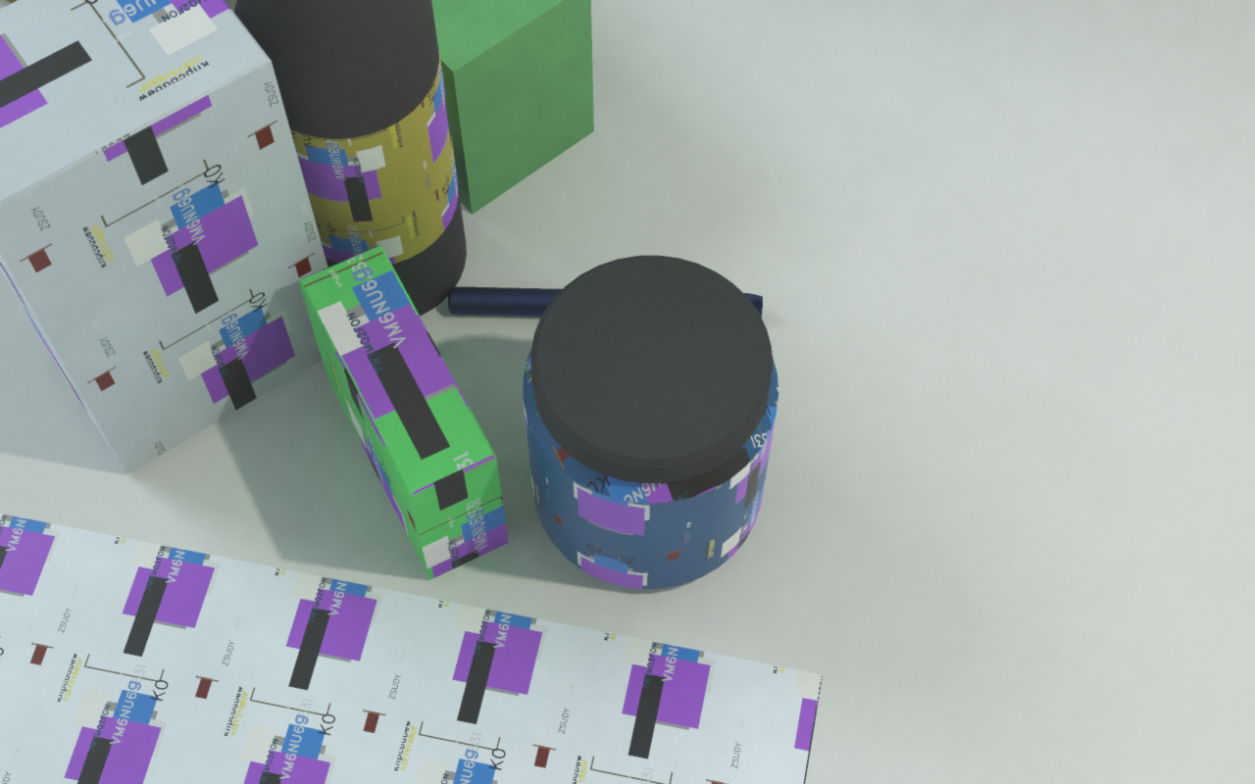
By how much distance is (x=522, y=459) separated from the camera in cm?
63.4

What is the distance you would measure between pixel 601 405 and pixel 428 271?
0.426 ft

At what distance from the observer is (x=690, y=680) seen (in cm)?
59.7

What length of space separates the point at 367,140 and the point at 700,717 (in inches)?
8.39

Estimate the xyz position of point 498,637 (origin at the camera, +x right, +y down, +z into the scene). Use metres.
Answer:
(-0.043, 0.082, 0.604)

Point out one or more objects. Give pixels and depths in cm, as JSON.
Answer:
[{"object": "box", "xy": [407, 411], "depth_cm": 56.5}]

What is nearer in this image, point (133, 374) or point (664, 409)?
point (664, 409)

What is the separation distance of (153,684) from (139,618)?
0.94 inches

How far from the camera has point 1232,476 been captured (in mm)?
632

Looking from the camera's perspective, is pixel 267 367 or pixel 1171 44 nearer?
pixel 267 367

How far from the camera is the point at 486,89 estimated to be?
626 mm

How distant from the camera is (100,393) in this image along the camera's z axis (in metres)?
0.583

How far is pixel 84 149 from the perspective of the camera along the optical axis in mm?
494

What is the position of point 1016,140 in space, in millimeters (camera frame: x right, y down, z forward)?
(149, -96, 697)

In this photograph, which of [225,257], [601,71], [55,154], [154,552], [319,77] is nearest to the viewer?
[55,154]

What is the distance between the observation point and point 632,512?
550 millimetres

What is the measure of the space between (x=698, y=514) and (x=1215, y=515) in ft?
0.631

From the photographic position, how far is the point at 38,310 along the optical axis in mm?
531
